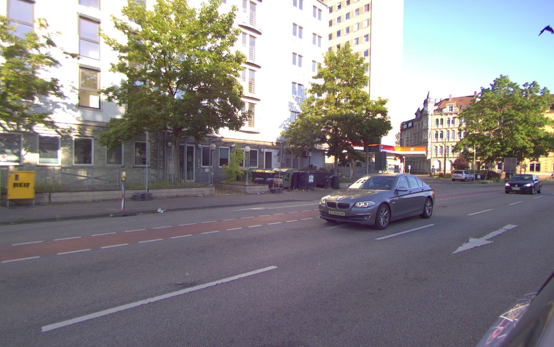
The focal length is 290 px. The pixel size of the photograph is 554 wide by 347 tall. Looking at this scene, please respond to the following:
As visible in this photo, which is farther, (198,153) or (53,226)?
(198,153)

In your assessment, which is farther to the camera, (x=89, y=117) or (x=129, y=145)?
(x=129, y=145)

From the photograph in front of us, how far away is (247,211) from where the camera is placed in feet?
36.0

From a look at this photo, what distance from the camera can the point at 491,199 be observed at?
53.0 feet

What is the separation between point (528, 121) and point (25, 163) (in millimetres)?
58978

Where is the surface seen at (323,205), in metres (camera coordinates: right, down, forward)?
(1.34, 0.90, 8.52)

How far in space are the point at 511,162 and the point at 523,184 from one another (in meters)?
25.9

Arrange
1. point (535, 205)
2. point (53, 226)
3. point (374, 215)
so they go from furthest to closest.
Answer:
point (535, 205), point (53, 226), point (374, 215)

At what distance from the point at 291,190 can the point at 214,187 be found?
5738 millimetres

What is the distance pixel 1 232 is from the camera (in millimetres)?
7158

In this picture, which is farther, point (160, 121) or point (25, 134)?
point (160, 121)

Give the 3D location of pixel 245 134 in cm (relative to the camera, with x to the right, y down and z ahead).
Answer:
(-267, -318, 2472)

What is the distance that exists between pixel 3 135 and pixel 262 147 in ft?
55.4

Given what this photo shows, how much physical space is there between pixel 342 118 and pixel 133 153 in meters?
16.0

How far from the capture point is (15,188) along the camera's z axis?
10.3 m

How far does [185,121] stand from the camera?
1416 cm

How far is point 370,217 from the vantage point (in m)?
7.62

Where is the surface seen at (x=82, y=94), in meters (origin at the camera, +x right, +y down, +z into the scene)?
(-12.79, -5.00, 19.18)

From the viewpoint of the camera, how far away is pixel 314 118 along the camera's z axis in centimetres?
2300

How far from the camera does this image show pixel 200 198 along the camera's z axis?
1426 cm

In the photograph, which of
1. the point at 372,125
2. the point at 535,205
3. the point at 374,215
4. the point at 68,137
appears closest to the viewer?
the point at 374,215

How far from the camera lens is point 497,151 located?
164 ft

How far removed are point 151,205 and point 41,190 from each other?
4379 millimetres
